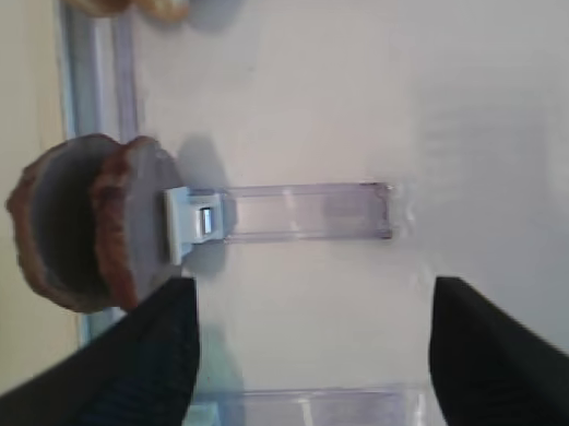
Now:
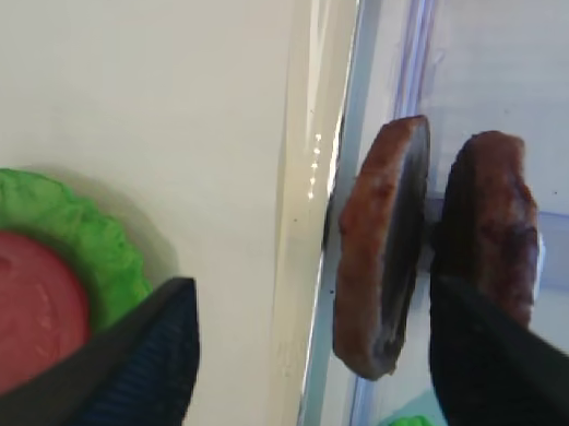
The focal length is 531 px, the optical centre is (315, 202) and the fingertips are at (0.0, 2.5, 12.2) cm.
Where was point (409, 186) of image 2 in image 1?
[75, 178]
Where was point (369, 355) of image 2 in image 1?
[46, 288]
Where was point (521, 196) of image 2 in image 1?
[115, 170]
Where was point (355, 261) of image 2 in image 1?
[17, 228]
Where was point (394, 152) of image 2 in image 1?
[44, 158]
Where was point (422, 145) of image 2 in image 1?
[90, 153]
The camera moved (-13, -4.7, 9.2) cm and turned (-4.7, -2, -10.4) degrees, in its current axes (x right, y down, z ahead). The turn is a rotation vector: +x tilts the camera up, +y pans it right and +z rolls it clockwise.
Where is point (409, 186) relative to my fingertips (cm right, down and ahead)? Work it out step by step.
In image 1: (75, 178)
Lens distortion: small
Corrected for the turn = (75, 178) rotated by (4.7, 2, 10.4) degrees = (107, 94)
Parallax in x = 107 − 409 = -302 px
Pixels from centre = 107 − 315 = -208 px
Depth = (focal length × move right − pixels from centre × move ahead) ÷ parallax = (531 × (-13) − (-208) × 9.2) ÷ (-302) = (-6903 − (-1913.6)) ÷ (-302) = -4989.4 ÷ (-302) = 16.5 cm
Right of the camera = (x − centre x) × depth ÷ focal length = (409 − 315) × 16.5 ÷ 531 = 2.9 cm
Down from the camera = (y − centre y) × depth ÷ focal length = (186 − 202) × 16.5 ÷ 531 = -0.5 cm
Offset = (right, down, depth) − fingertips = (2.9, -0.5, 16.5) − (0.0, 2.5, 12.2) = (2.9, -3.0, 4.3) cm
Would closing now pinch that exact spot? no
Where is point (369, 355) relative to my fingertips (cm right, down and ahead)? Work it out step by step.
In image 1: (46, 288)
Lens distortion: small
Corrected for the turn = (46, 288) rotated by (4.7, 2, 10.4) degrees = (63, 196)
Parallax in x = 63 − 369 = -306 px
Pixels from centre = 63 − 315 = -252 px
Depth = (focal length × move right − pixels from centre × move ahead) ÷ parallax = (531 × (-13) − (-252) × 9.2) ÷ (-306) = (-6903 − (-2318.4)) ÷ (-306) = -4584.6 ÷ (-306) = 15.0 cm
Right of the camera = (x − centre x) × depth ÷ focal length = (369 − 315) × 15.0 ÷ 531 = 1.5 cm
Down from the camera = (y − centre y) × depth ÷ focal length = (355 − 202) × 15.0 ÷ 531 = 4.3 cm
Offset = (right, down, depth) − fingertips = (1.5, 4.3, 15.0) − (0.0, 2.5, 12.2) = (1.5, 1.8, 2.8) cm
Would closing now pinch that exact spot? no
